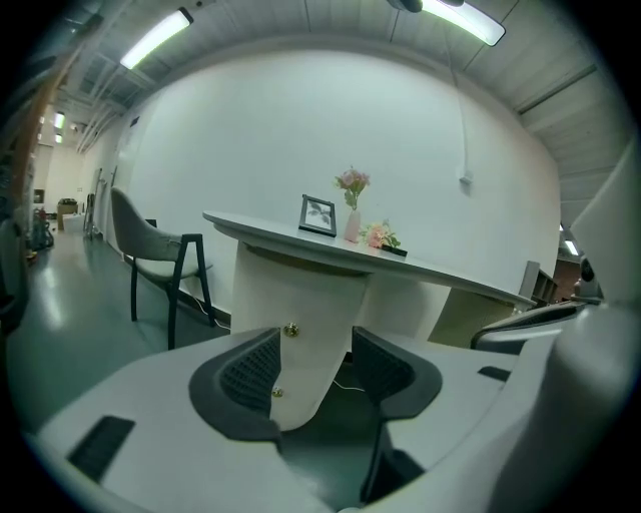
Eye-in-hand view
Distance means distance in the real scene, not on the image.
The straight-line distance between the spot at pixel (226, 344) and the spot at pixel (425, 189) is 104.4 cm.
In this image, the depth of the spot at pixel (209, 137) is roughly 80.8 cm.
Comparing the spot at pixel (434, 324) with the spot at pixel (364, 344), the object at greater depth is the spot at pixel (434, 324).
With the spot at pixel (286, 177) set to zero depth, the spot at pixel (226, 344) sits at -72.5 cm.
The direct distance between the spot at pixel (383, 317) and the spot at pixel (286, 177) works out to 99.1 cm.
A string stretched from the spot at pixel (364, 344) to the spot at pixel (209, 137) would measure 143.7 cm.
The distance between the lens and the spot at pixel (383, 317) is 82.6 cm.
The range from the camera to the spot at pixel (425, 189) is 74.7 cm.
